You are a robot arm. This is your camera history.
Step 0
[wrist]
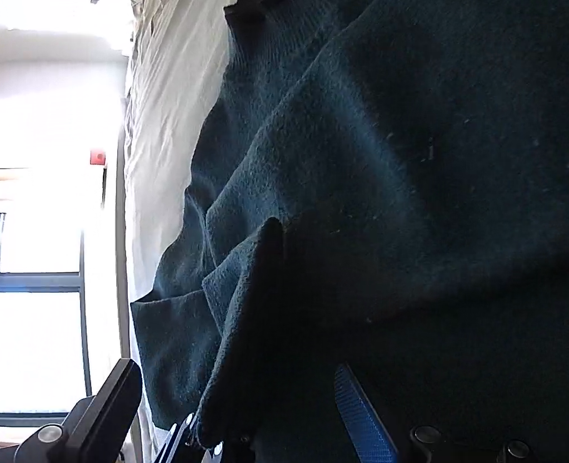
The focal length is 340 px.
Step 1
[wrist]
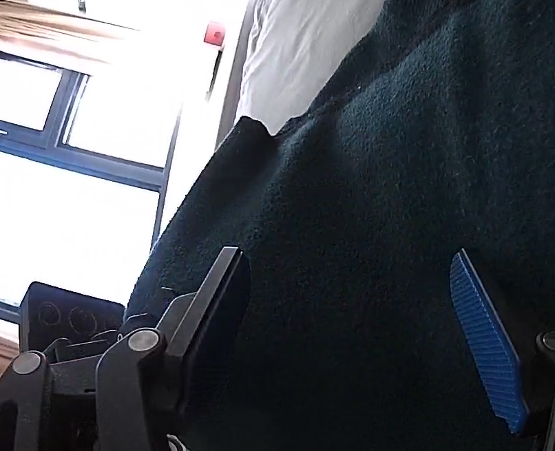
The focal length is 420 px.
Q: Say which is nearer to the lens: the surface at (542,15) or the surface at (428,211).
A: surface at (542,15)
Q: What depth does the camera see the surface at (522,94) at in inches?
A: 4.0
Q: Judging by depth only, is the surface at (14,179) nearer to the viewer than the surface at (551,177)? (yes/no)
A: no
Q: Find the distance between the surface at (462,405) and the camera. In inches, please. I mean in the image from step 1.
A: 4.2
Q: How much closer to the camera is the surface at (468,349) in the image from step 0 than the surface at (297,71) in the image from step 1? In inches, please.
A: 11.6
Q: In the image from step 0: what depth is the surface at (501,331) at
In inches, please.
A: 3.2
